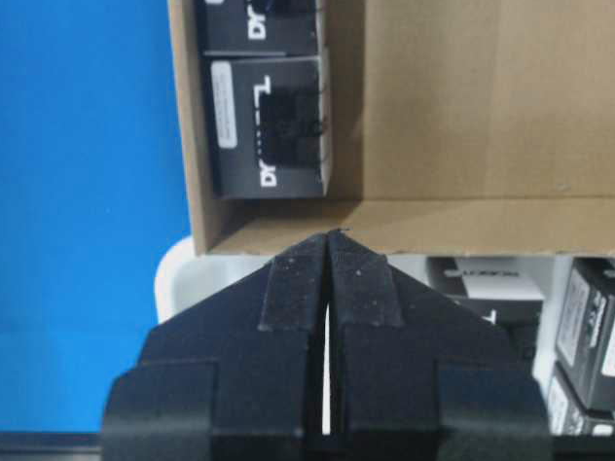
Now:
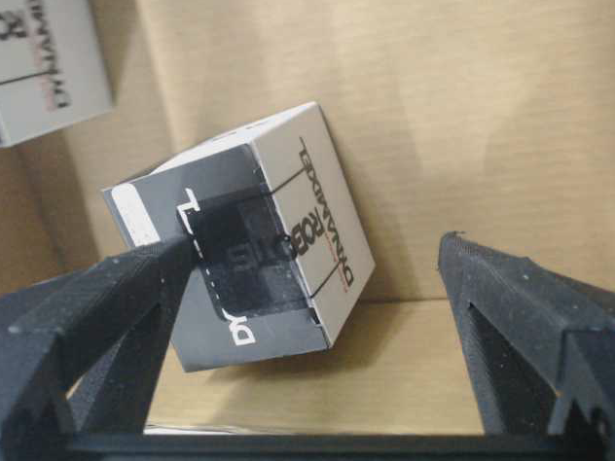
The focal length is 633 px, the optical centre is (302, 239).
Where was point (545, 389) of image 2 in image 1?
on the gripper
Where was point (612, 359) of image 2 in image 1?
on the gripper
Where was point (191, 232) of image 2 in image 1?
moved
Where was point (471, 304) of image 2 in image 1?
on the gripper
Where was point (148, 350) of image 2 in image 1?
on the gripper
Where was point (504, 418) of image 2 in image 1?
on the gripper
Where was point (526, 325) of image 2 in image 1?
on the gripper
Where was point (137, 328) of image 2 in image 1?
on the gripper
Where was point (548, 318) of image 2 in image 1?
on the gripper
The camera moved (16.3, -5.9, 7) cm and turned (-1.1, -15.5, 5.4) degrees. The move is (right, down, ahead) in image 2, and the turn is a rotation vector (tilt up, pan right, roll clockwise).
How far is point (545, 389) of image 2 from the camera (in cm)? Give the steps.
Match in image 1: it moves with the camera, so can't triangulate
Depth ≈ 12.2 cm
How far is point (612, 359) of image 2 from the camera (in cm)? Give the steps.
Match in image 1: it moves with the camera, so can't triangulate
Depth ≈ 8.5 cm
